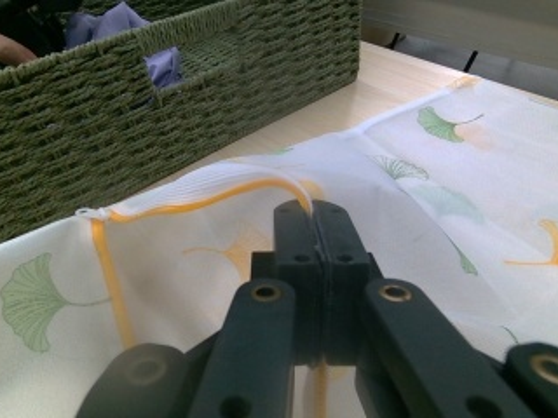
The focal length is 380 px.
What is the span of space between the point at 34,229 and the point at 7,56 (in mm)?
152

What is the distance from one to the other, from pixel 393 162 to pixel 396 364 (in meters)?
0.27

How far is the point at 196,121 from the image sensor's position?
31.9 cm

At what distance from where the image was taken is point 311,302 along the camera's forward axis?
79mm

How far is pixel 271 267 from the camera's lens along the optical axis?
0.277ft

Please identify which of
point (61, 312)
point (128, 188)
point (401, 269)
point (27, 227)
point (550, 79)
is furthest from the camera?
point (550, 79)

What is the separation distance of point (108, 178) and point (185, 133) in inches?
2.84

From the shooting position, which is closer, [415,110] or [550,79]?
[415,110]

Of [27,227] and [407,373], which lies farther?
[27,227]

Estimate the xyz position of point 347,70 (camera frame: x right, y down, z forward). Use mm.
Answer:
(72, -145, 398)

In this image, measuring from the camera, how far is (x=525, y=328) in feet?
0.66

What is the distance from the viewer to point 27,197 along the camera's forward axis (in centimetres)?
26.6

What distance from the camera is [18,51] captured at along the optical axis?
0.31m

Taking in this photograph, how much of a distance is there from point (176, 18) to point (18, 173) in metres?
0.15

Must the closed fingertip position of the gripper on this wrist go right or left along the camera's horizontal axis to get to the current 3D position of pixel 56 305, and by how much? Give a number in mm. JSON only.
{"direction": "left", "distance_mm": 104}

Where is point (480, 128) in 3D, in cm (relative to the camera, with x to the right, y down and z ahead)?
(17.6, -7.1, 33.3)

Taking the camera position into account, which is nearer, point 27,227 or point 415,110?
point 27,227

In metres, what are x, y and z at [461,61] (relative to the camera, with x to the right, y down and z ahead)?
(0.649, -0.525, 1.354)

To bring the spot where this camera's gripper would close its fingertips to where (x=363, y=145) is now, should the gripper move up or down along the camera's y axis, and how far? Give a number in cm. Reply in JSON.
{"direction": "up", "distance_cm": 6.2}

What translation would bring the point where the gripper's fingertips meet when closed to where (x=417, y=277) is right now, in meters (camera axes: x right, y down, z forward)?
(0.077, 0.035, 0.118)

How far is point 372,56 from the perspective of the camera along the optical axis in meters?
0.46

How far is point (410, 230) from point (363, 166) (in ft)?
0.24

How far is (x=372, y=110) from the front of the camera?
374 mm

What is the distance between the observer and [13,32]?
0.33 meters

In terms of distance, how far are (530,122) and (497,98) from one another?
0.04m

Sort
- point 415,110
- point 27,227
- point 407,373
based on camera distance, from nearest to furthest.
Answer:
point 407,373, point 27,227, point 415,110

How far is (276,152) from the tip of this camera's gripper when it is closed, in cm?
23.4
